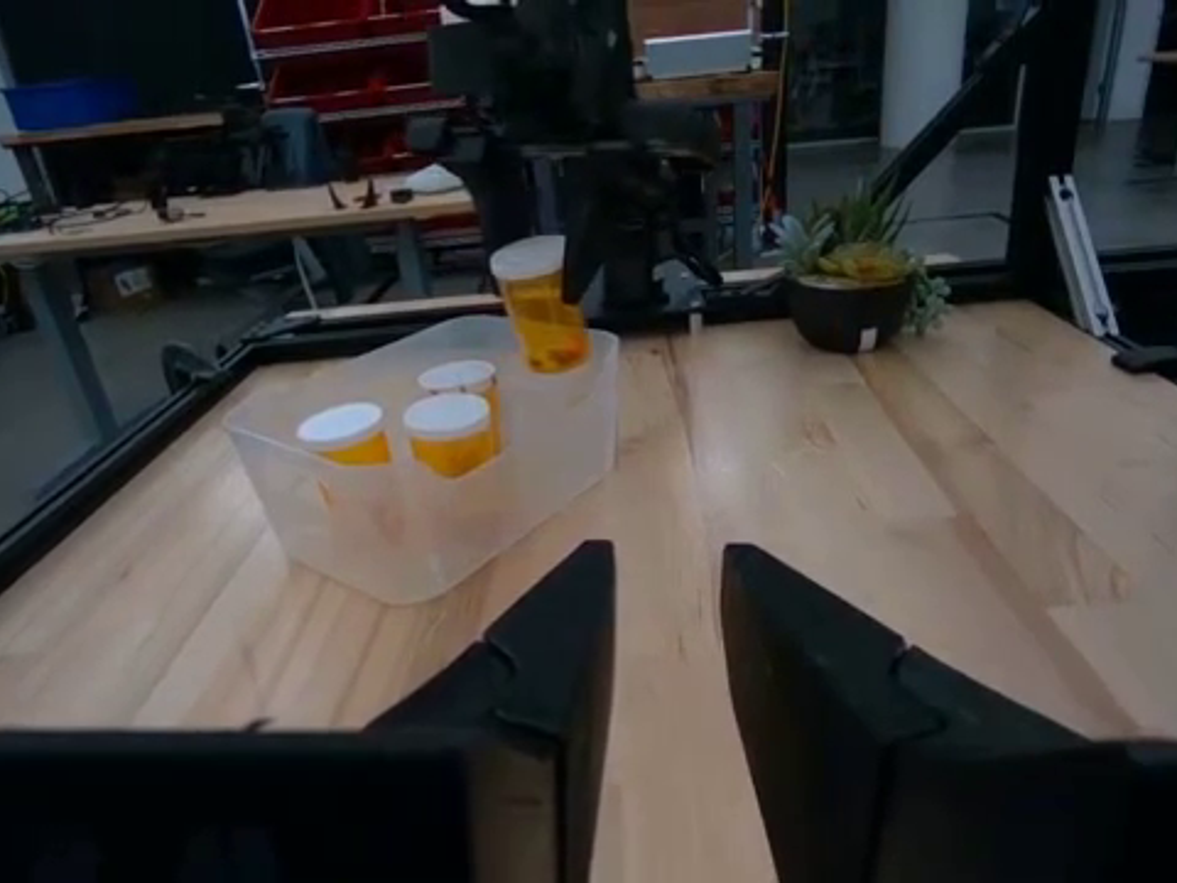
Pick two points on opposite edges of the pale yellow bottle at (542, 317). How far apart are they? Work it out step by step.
Actual span ≈ 7.7 cm
Edge pixels: (523, 242), (556, 370)
Span in pixels = sqrt((556 - 523)^2 + (370 - 242)^2) = 132 px
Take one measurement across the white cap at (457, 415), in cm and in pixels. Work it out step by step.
Actual span ≈ 4.4 cm
Edge pixels: (406, 422), (488, 412)
Span in pixels = sqrt((488 - 406)^2 + (422 - 412)^2) = 83 px
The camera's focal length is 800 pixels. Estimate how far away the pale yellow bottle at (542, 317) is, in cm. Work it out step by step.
Depth = focal length * actual span / span in pixels = 800 * 7.7 / 132 = 46.7 cm
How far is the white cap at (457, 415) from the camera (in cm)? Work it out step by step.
Depth = focal length * actual span / span in pixels = 800 * 4.4 / 83 = 42.4 cm
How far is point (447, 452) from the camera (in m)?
0.411
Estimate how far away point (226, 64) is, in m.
3.555
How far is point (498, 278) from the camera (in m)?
0.444
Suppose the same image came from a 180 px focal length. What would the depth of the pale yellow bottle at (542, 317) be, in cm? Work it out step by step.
Depth = focal length * actual span / span in pixels = 180 * 7.7 / 132 = 10.5 cm
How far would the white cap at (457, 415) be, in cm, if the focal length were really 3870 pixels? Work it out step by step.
Depth = focal length * actual span / span in pixels = 3870 * 4.4 / 83 = 205.2 cm
